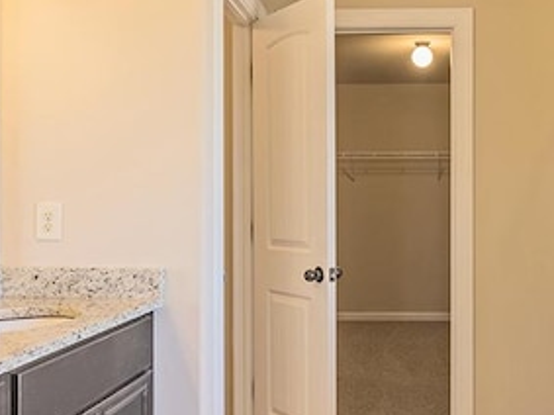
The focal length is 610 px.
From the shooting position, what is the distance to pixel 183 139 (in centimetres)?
214

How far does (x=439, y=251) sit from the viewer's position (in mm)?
6363

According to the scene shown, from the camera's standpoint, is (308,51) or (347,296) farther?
(347,296)

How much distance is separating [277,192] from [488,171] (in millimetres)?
1020

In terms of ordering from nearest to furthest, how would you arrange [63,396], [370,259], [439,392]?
[63,396] → [439,392] → [370,259]

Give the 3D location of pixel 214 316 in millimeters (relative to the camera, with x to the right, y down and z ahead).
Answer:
(-208, 382, 2209)

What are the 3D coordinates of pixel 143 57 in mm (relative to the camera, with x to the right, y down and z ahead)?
(-435, -506, 2173)

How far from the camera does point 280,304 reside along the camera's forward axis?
2737mm

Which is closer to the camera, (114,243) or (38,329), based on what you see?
(38,329)

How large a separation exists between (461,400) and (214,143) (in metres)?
1.72

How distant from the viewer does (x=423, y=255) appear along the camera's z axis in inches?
252

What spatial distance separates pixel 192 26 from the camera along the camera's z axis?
2.14m

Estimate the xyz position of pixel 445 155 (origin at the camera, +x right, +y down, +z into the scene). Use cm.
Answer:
(177, -54, 624)

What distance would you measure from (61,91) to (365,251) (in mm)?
4669

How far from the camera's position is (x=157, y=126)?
7.09 feet

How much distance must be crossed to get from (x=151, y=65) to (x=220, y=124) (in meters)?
0.30

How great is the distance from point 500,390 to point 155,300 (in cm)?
173

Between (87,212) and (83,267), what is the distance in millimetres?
186

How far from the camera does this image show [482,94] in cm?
284

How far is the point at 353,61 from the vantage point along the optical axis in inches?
214

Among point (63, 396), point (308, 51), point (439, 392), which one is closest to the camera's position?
point (63, 396)

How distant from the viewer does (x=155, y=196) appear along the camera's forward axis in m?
2.16
